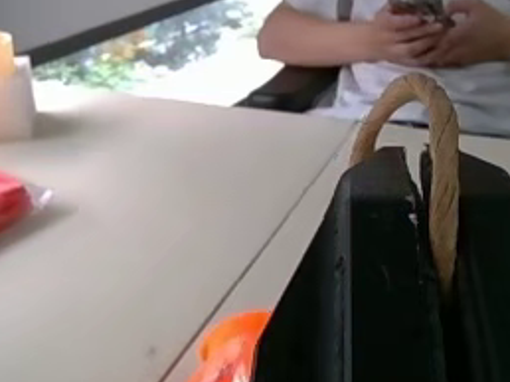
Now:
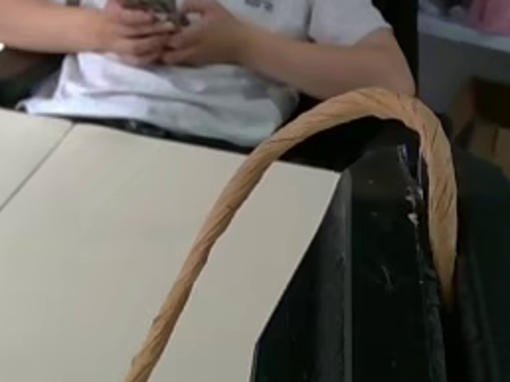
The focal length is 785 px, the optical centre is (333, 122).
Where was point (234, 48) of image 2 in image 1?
[501, 44]
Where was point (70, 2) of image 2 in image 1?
[341, 18]
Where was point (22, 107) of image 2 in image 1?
[308, 114]
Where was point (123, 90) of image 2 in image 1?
hidden
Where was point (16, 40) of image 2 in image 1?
[296, 58]
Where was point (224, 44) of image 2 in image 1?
[491, 41]
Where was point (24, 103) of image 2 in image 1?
[309, 112]
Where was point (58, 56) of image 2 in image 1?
[334, 69]
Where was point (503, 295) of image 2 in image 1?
on the gripper
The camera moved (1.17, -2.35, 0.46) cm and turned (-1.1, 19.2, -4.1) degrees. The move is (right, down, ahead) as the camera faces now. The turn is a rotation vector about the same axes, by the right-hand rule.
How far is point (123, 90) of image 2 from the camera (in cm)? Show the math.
Same point in image 1: hidden, so can't triangulate
Estimated depth ≈ 107.0 cm
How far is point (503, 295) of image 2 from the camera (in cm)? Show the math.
Same point in image 1: it moves with the camera, so can't triangulate
Estimated depth ≈ 6.5 cm
